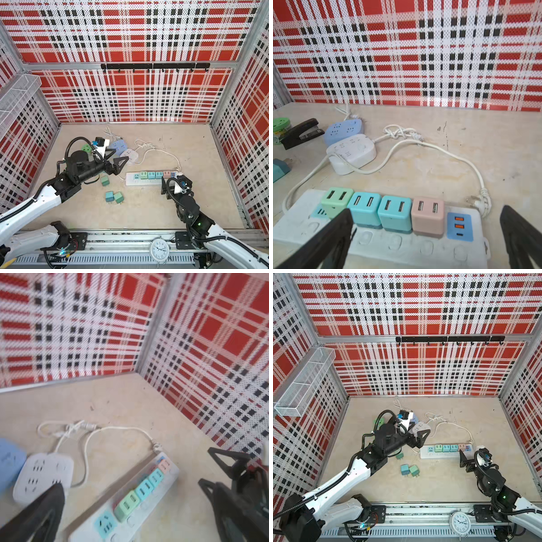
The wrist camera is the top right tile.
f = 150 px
[INFO] gripper translation to the white power strip at <416, 252>: Left: 0.3 inches, down: 4.9 inches, forward: 1.7 inches.
[INFO] measured fingertip distance to the green plug at <336, 199>: 6.4 inches.
[INFO] the blue socket block at <344, 131> distance (gripper tips): 16.0 inches.
